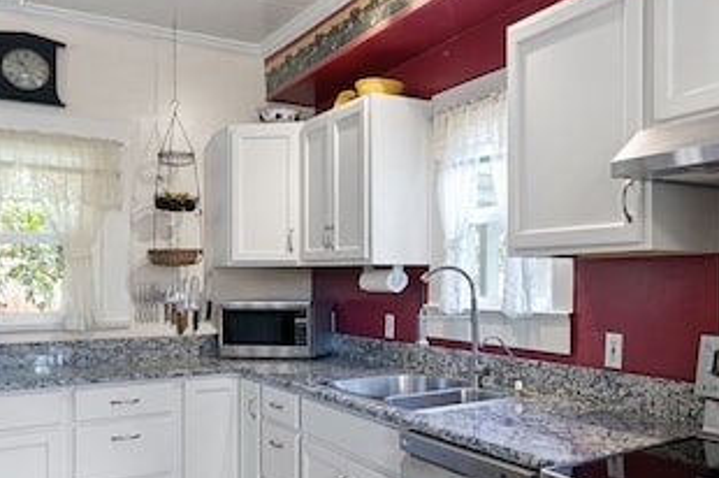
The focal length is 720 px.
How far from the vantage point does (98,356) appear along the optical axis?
392cm

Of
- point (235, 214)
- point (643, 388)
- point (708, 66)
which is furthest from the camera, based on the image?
point (235, 214)

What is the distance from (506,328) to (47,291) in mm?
2449

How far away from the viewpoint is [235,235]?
3.93 meters

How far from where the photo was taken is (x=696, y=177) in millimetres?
1721

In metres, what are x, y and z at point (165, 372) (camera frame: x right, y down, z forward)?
(-0.88, 0.63, 3.49)

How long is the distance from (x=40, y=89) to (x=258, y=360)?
1.74 metres

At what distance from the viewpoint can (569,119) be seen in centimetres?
201

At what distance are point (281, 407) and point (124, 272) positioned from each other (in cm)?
140

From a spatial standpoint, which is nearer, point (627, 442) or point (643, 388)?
point (627, 442)

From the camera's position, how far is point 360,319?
385cm

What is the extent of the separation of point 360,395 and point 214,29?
2.43 meters

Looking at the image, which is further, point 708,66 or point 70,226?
point 70,226

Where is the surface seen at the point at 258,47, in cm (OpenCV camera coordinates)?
(-57, -112, 446)

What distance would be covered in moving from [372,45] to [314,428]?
1662 millimetres

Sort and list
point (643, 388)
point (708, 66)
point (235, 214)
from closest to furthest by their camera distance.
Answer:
point (708, 66) → point (643, 388) → point (235, 214)

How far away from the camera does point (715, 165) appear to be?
151 centimetres

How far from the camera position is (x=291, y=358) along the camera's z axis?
386 centimetres

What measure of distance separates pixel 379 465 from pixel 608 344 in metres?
0.85

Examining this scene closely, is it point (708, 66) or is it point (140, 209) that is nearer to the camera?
point (708, 66)

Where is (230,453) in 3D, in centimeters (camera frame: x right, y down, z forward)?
(-61, 105, 357)

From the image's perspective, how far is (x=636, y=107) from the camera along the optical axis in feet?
5.82

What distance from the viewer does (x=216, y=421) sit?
355 centimetres
